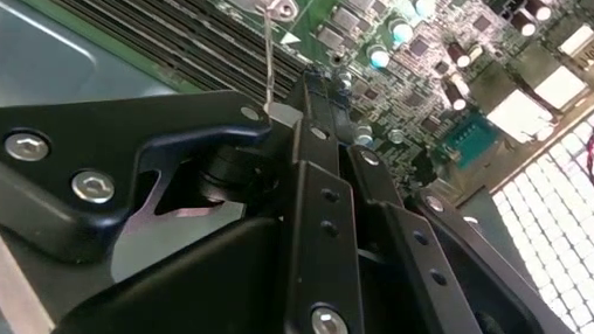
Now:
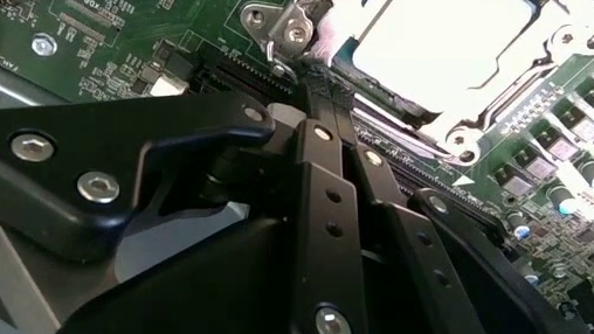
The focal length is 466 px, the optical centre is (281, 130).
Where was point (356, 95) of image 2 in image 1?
out of view
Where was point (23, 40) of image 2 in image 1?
out of view
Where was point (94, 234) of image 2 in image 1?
on the gripper
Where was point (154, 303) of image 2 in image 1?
on the gripper
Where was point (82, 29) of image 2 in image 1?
out of view
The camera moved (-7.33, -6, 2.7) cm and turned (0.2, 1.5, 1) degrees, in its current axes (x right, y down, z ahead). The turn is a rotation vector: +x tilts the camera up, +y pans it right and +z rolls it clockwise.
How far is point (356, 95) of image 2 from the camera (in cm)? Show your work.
Match in image 1: out of view, so can't triangulate
Depth ≈ 15.6 cm
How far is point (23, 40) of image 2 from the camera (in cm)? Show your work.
Match in image 1: out of view, so can't triangulate
Depth ≈ 14.9 cm
